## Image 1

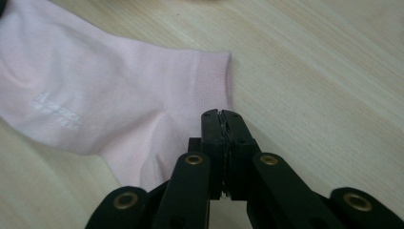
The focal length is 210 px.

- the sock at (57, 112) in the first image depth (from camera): 10.9 centimetres
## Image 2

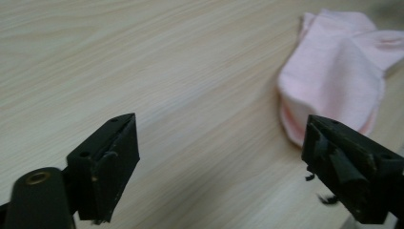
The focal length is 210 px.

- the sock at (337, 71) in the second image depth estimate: 18.1 centimetres
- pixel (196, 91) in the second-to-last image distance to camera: 11.3 centimetres
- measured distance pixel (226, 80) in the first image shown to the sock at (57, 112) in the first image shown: 9.5 centimetres
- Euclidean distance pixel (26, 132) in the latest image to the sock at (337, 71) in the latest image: 24.4 centimetres
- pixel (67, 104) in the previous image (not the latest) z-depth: 11.0 centimetres
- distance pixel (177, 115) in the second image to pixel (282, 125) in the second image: 8.4 centimetres
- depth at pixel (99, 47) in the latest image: 17.0 centimetres
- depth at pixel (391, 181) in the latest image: 5.9 centimetres
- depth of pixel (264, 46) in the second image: 20.1 centimetres
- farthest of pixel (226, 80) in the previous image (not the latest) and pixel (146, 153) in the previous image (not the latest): Pixel (226, 80) in the previous image (not the latest)
